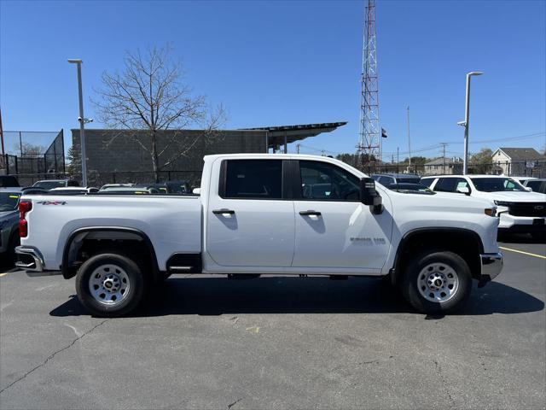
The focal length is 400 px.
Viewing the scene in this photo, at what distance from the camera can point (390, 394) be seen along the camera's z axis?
11.1ft

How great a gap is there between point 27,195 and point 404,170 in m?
61.5

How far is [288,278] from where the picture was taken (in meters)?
7.23

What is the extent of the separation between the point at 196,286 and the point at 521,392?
471 cm

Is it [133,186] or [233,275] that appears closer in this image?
[233,275]

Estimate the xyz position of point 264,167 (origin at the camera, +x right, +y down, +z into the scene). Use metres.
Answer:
(-0.12, -0.48, 5.21)

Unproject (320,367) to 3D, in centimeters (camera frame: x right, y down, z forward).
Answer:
(45, 154, 383)

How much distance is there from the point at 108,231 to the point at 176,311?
4.53 ft

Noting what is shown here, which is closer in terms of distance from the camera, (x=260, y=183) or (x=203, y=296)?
(x=260, y=183)

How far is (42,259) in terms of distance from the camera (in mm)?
5023

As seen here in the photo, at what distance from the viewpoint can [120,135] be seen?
26594 mm

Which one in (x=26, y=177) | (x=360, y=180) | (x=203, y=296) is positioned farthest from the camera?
(x=26, y=177)

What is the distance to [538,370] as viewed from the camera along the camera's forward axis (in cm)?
381

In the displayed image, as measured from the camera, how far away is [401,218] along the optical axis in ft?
16.5

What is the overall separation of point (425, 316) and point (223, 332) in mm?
2576

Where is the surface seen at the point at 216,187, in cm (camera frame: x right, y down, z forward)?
(-72, -22, 511)

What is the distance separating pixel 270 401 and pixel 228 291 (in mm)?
3211

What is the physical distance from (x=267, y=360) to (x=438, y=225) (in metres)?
2.66

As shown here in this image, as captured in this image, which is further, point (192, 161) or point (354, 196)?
point (192, 161)

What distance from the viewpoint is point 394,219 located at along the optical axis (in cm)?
504

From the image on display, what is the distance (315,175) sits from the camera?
5.24m

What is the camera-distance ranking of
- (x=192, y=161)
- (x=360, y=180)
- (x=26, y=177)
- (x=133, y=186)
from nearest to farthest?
(x=360, y=180), (x=133, y=186), (x=26, y=177), (x=192, y=161)

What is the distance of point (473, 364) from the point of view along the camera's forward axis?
3.92m
